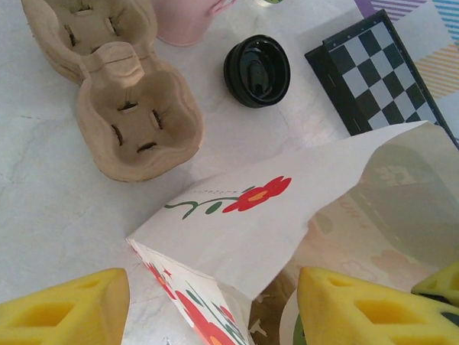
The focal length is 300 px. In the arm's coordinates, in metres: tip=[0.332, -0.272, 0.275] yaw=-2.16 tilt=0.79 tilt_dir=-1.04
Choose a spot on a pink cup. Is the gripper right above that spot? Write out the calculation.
Pink cup: at (186, 8)
Spot straight below the gripper: (114, 255)
Offset right in the picture: about 0.049 m
Offset up in the picture: about 0.261 m
Picture right, in the arm's axes = (cos(yaw), sin(yaw)) = (cos(-2.16), sin(-2.16)) = (-0.556, -0.831)
Picture up, in the arm's axes = (-sin(yaw), cos(yaw)) = (0.831, -0.556)
Move = offset right * picture right + offset up * picture up = 0.049 * (-0.556, -0.831) + 0.261 * (0.831, -0.556) = (0.190, -0.186) m
New position = tip + move = (0.332, -0.272) + (0.190, -0.186) = (0.522, -0.458) m
Length of the move = sqrt(0.190^2 + (-0.186)^2) = 0.266 m
Lined up (within 0.02 m)? 0.266 >= 0.02, so no
